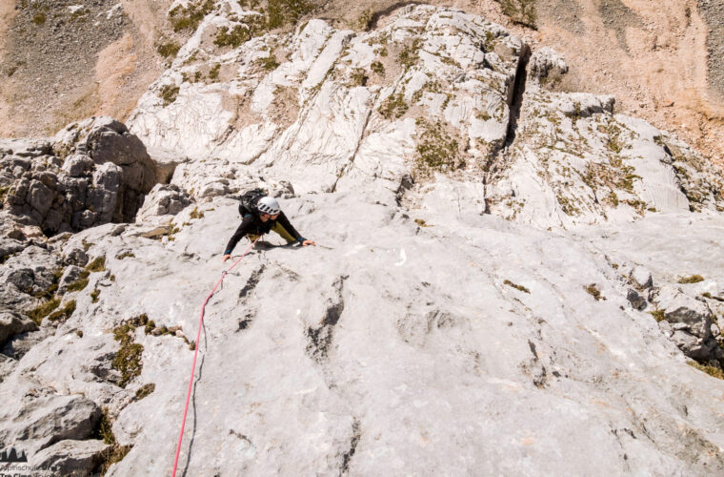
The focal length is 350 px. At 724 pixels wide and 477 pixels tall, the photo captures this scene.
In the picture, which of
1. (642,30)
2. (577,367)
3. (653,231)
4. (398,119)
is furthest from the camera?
(642,30)

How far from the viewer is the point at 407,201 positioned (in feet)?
85.1

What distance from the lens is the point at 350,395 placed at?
7.90 meters

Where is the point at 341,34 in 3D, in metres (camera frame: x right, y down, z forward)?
(-2.11, -20.93, 35.75)

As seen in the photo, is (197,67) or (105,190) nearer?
(105,190)

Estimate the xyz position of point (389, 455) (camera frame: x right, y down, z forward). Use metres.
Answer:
(0.52, 4.14, 6.63)

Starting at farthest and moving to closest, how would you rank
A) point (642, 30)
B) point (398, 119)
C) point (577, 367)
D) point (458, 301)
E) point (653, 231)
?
point (642, 30) > point (398, 119) > point (653, 231) > point (458, 301) > point (577, 367)

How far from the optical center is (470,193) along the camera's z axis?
2633cm

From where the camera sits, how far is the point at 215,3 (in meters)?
43.4

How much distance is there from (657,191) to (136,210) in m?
37.2

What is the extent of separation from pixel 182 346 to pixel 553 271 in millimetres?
13486

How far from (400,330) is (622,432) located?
5162 mm

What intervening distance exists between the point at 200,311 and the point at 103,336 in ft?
9.74

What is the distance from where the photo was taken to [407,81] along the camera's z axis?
31188 millimetres

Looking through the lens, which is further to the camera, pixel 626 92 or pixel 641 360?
pixel 626 92

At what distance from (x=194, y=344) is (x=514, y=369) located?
8390 millimetres

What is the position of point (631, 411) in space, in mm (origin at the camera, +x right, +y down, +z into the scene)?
(6434, 4134, 8305)

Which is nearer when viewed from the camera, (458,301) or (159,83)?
(458,301)

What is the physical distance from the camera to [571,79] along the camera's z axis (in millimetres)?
33906

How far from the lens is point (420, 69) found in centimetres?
3141

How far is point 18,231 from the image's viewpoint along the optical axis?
52.9 ft

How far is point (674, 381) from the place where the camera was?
9.56 m

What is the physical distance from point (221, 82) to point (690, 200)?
41.8 meters
